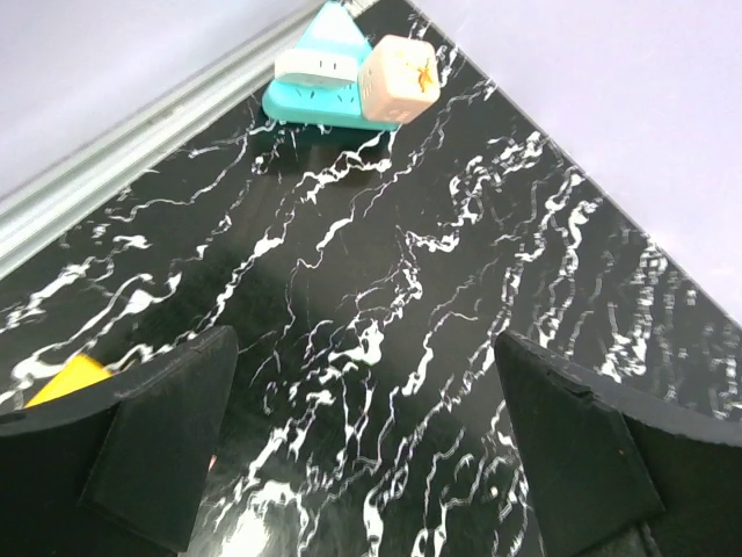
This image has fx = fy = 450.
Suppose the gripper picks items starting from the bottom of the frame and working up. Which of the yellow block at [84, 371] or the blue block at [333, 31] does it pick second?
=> the blue block
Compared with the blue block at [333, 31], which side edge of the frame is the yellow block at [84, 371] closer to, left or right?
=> left
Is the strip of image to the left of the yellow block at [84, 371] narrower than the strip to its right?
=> yes
